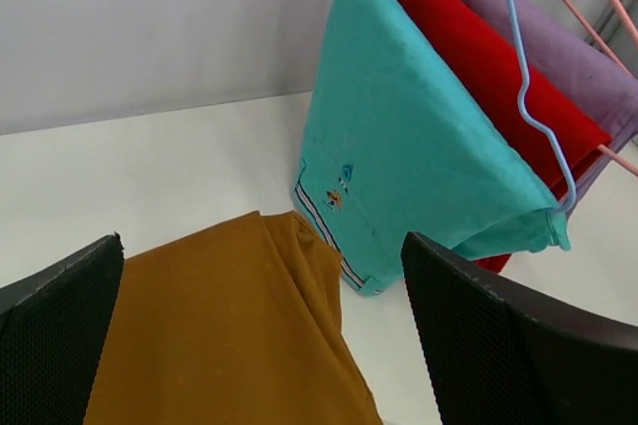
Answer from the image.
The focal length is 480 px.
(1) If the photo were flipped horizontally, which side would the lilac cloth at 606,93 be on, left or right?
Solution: Left
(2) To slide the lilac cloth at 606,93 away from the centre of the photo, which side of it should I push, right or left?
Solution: Left
